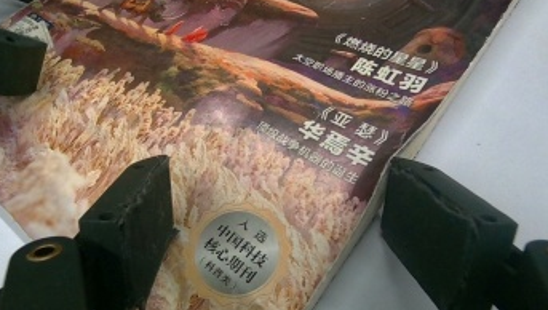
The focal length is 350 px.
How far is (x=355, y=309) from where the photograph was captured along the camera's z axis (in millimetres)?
95

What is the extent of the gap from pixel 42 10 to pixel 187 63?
0.087 meters

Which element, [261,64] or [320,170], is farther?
[261,64]

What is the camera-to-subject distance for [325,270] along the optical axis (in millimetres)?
96

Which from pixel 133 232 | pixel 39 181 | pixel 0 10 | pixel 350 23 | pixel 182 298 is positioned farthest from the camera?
pixel 0 10

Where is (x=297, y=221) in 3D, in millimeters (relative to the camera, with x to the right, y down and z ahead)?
(7, 20, 103)

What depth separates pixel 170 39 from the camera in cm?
14.4

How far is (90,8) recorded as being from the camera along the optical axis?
0.158 m

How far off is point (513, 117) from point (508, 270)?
7.9 centimetres

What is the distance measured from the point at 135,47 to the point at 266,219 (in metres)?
0.094

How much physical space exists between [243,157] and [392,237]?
4.7 centimetres

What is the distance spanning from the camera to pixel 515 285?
2.51 inches

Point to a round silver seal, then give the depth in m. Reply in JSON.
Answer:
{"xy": [235, 248], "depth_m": 0.100}

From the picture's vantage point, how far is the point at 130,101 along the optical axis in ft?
0.422

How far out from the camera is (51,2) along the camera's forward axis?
6.41 inches

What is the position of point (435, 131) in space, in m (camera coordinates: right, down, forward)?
(0.055, -0.008, 0.123)

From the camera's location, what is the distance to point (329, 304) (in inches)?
3.79

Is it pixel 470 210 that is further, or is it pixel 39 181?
pixel 39 181
